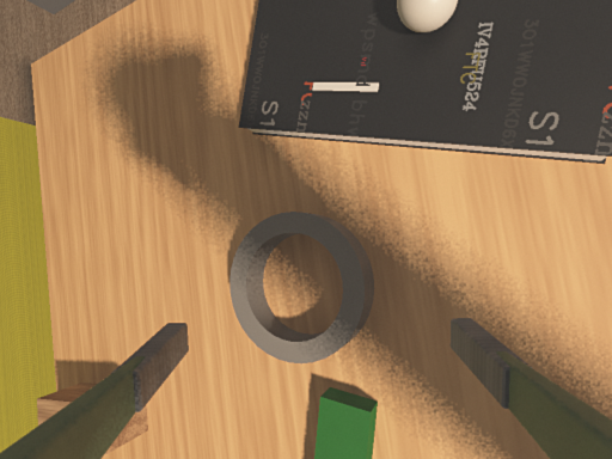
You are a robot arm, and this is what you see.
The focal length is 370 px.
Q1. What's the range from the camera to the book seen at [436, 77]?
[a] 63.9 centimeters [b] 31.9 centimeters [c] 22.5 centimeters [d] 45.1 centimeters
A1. [c]

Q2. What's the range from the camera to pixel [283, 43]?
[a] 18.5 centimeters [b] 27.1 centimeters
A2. [b]

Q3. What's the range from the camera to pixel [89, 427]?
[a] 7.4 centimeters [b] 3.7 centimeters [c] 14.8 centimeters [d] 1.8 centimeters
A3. [a]

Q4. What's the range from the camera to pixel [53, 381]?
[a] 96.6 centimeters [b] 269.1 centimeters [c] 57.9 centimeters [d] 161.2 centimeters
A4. [c]

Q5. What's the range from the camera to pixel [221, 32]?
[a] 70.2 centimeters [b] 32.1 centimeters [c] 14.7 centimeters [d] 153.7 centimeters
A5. [b]

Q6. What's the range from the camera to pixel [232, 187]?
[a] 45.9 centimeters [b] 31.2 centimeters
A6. [b]

